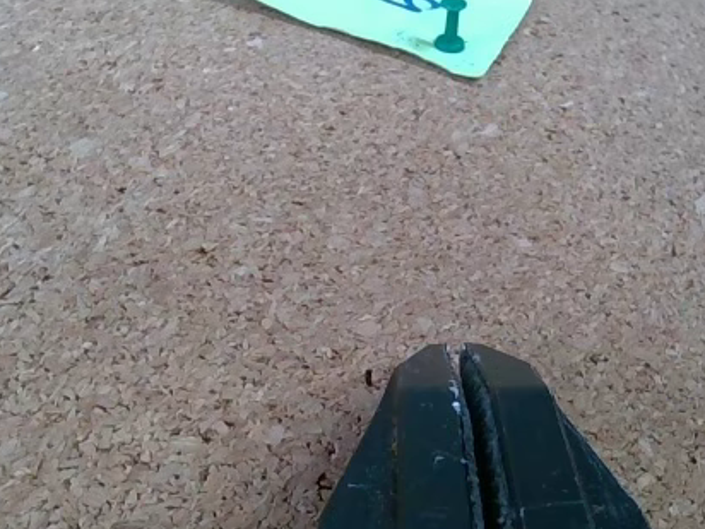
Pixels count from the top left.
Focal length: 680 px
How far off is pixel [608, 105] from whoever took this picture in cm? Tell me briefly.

Close to 17.1 cm.

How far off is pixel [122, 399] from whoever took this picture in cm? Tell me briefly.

Close to 10.2 cm.

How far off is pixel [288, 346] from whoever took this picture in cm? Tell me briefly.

Close to 11.2 cm.

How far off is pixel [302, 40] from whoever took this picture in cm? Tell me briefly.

Close to 17.6 cm.

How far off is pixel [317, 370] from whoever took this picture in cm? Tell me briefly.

Close to 10.9 cm.

